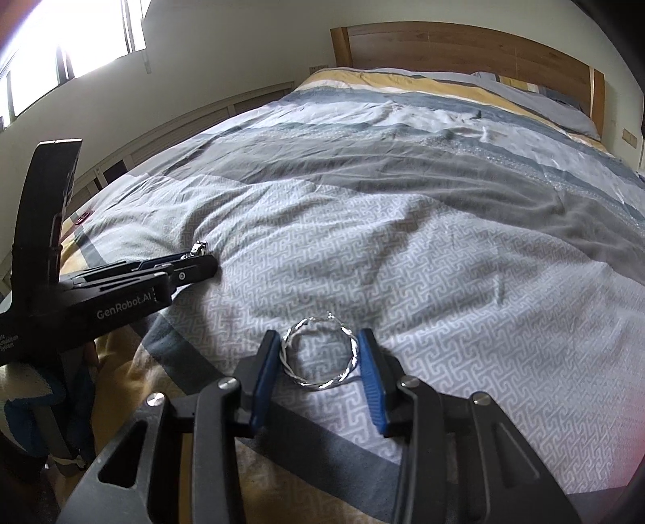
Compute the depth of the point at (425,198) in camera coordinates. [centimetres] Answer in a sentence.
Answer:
The camera is separated from the point at (425,198) by 18.3 centimetres.
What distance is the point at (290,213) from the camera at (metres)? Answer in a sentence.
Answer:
Measured from the camera, the point at (290,213) is 0.197 metres away.
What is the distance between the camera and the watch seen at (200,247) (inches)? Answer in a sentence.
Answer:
The camera is separated from the watch seen at (200,247) by 6.9 inches.
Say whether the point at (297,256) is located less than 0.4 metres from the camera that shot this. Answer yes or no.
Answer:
yes
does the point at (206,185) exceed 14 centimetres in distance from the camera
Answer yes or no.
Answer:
yes
